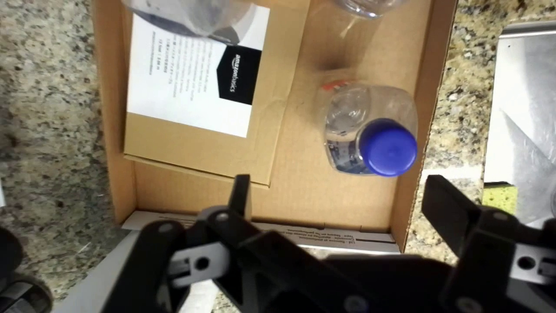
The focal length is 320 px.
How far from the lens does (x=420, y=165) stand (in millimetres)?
341

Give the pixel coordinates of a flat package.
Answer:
[204,113]

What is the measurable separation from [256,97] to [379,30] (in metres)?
0.147

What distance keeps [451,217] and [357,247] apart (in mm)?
248

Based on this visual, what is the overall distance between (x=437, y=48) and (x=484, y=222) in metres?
0.254

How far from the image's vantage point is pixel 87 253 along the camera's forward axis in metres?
0.433

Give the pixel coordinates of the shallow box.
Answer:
[429,82]

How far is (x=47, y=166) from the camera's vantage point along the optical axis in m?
0.397

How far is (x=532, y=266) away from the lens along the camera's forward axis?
11.4 centimetres

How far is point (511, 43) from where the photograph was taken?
334mm

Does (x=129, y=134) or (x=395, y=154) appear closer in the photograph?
(x=395, y=154)

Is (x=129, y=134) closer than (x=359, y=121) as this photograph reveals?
No

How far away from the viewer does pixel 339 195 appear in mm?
387

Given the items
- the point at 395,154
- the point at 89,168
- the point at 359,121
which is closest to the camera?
the point at 395,154

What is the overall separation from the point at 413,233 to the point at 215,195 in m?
0.250

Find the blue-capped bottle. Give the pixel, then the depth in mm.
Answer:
(371, 134), 207 mm

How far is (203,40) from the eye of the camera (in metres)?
0.324

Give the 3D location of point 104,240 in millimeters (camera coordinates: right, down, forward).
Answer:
(-235, 111, 426)

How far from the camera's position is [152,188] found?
0.395 metres

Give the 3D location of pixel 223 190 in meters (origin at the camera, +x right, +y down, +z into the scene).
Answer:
(-0.069, 0.040, 0.391)
